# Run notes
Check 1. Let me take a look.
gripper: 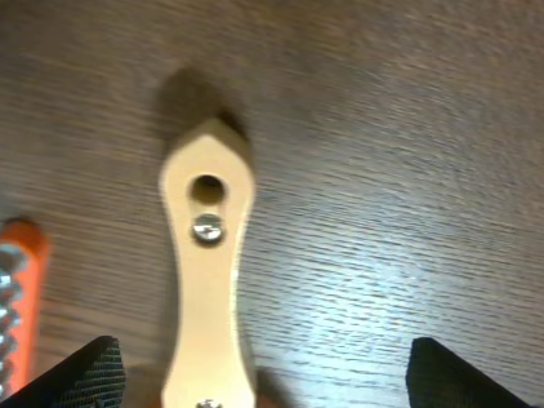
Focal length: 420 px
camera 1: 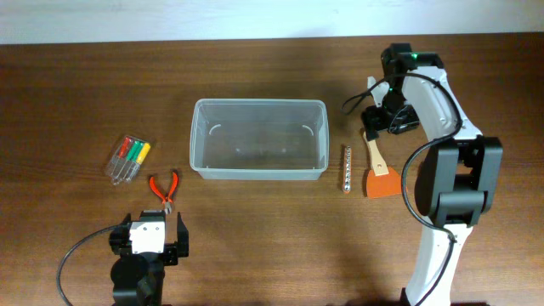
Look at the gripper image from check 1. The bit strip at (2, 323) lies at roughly 13.5 centimeters from the camera.
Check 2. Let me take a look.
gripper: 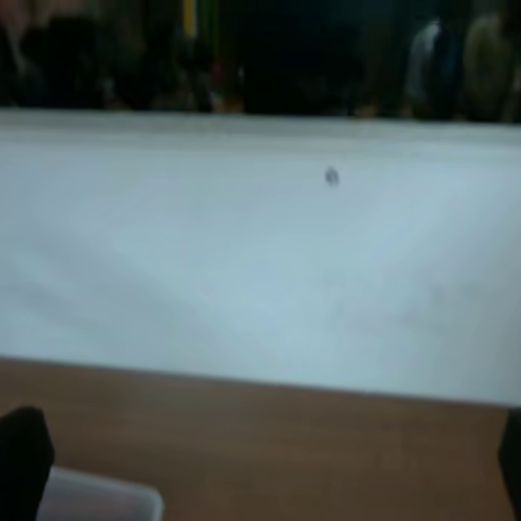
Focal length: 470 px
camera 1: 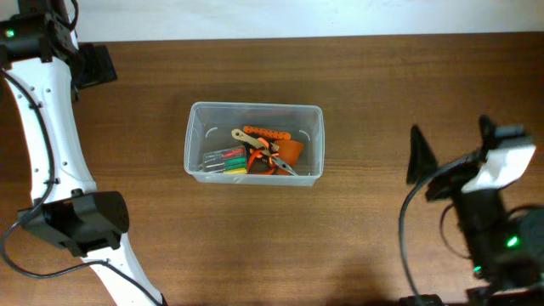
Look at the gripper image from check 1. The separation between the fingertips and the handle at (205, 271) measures 4.0 centimeters.
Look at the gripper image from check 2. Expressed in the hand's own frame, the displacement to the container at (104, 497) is 16.3 centimeters to the left, 32.1 centimeters down and 23.8 centimeters forward.
